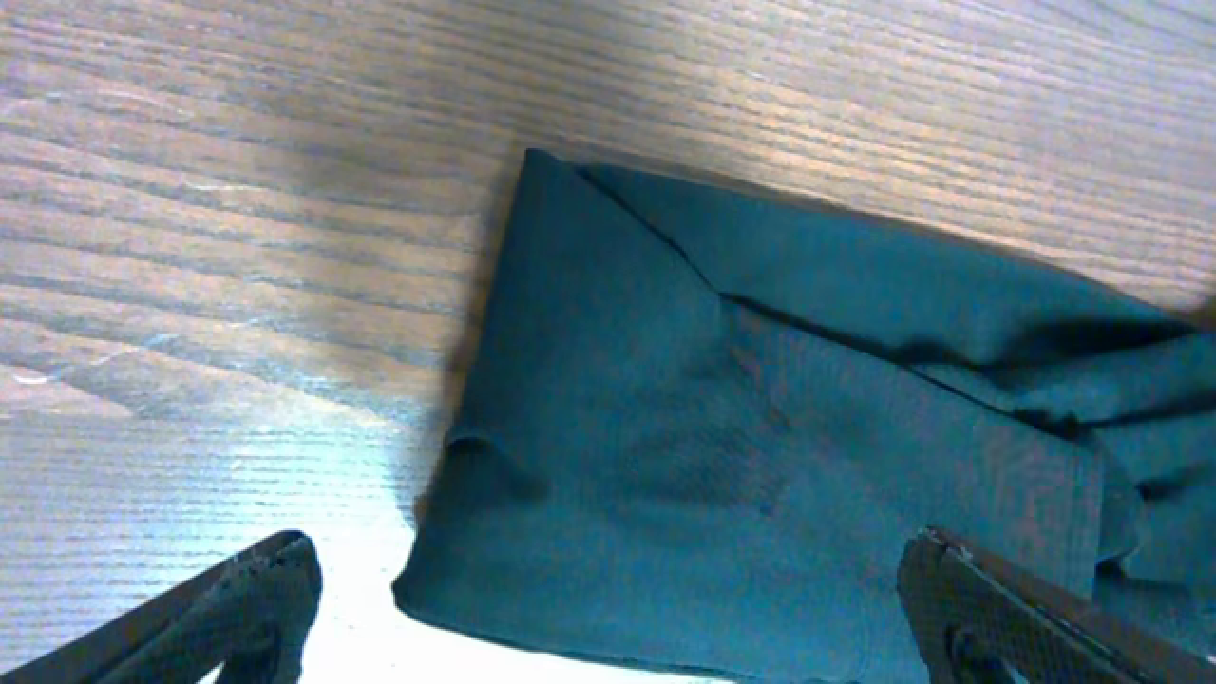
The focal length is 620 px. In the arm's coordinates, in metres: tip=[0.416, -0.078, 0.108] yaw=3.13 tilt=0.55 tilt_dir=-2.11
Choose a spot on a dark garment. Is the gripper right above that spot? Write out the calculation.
Dark garment: at (783, 382)
Spot straight below the gripper: (511, 454)
Error right in the image ≈ 0.101 m
Error up in the image ≈ 0.022 m
Image right, in the arm's axes = (cos(yaw), sin(yaw)) = (cos(3.13), sin(3.13)) = (-1.000, 0.012)
Image up, in the arm's axes = (-sin(yaw), cos(yaw)) = (-0.012, -1.000)
Move = error right · image right + error up · image up = 0.101 · (-1.000, 0.012) + 0.022 · (-0.012, -1.000) = (-0.101, -0.021) m
Goal = tip + move = (0.416, -0.078) + (-0.101, -0.021) = (0.315, -0.099) m
Length of the move = √((-0.101)² + (-0.021)²) = 0.103 m
Lined up (within 0.02 m)? 0.103 ≥ 0.02, so no
